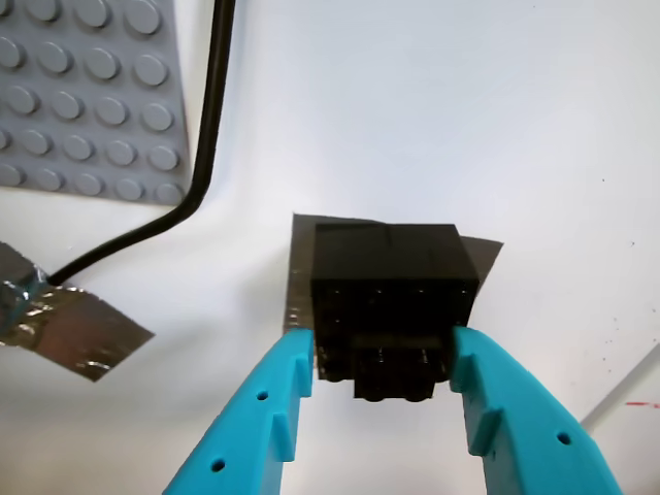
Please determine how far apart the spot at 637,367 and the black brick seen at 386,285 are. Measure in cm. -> 9.4
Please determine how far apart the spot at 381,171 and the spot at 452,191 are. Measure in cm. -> 1.6
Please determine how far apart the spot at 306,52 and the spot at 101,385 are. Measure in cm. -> 11.3
